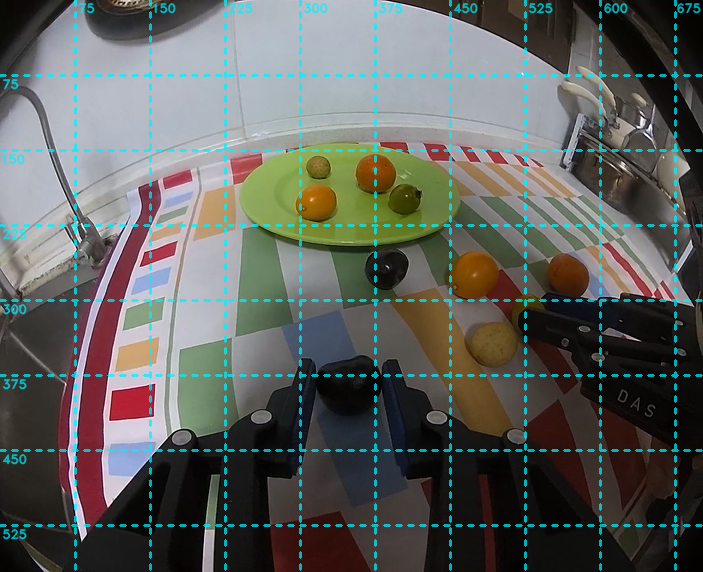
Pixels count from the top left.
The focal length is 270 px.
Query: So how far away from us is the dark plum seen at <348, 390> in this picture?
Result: The dark plum seen at <348, 390> sits about 110 mm away.
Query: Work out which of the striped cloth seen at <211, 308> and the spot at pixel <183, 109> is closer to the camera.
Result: The nearer one is the striped cloth seen at <211, 308>.
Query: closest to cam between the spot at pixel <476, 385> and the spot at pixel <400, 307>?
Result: The spot at pixel <476, 385>, it seems.
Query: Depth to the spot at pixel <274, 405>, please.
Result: Approximately 87 mm.
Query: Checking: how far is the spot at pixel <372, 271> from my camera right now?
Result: 170 mm.
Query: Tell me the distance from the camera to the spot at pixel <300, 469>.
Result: Close to 108 mm.
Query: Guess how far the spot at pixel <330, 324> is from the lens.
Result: About 162 mm.
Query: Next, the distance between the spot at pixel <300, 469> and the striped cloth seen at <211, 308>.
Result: Looks like 118 mm.
